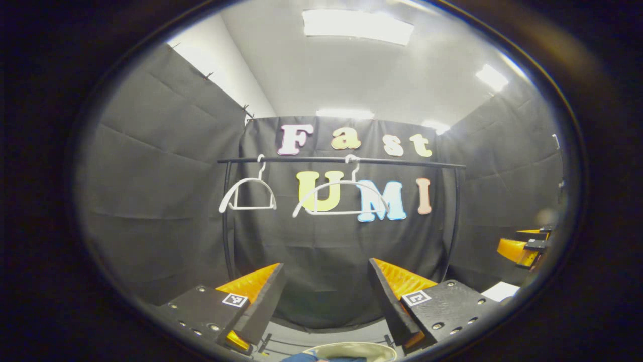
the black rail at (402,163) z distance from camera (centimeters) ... 49.9
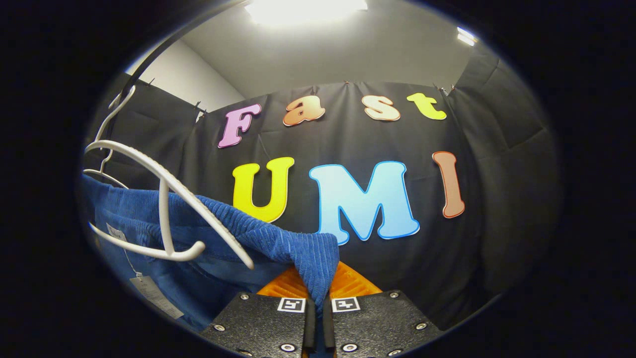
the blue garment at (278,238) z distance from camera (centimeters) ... 11.3
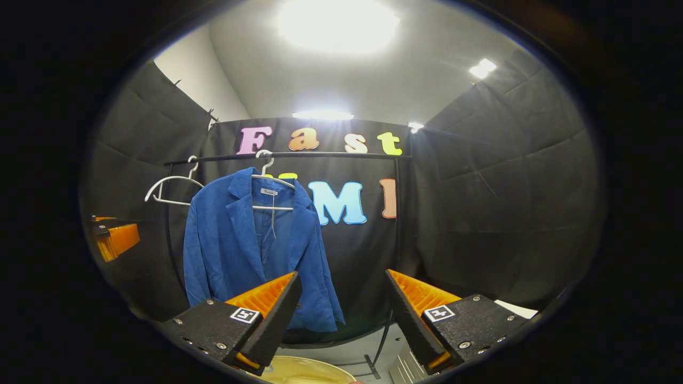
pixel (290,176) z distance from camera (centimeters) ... 106.6
